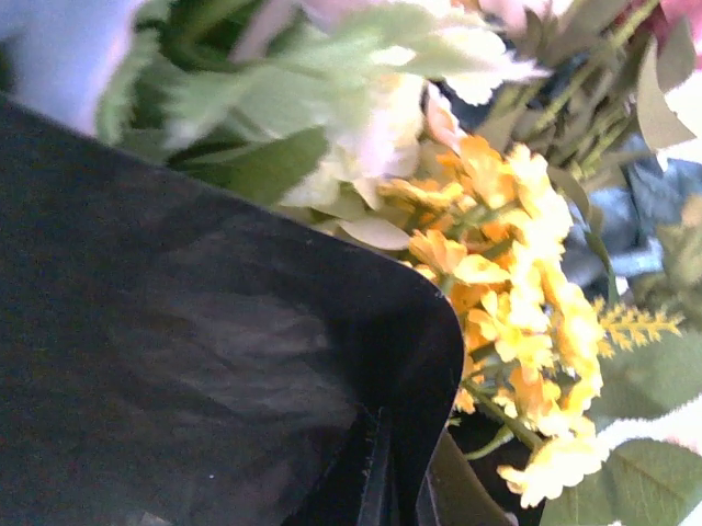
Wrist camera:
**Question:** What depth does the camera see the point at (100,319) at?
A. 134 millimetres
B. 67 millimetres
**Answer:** A. 134 millimetres

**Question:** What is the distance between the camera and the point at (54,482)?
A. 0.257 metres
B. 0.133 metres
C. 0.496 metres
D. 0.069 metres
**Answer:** B. 0.133 metres

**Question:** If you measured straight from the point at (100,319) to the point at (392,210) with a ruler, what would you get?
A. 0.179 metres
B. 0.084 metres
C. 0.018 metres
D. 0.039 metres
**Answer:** B. 0.084 metres

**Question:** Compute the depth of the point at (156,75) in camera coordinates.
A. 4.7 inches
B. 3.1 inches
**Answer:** A. 4.7 inches

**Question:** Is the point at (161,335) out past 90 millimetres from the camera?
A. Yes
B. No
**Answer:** A. Yes

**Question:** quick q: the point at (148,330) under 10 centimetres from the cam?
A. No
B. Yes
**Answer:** A. No

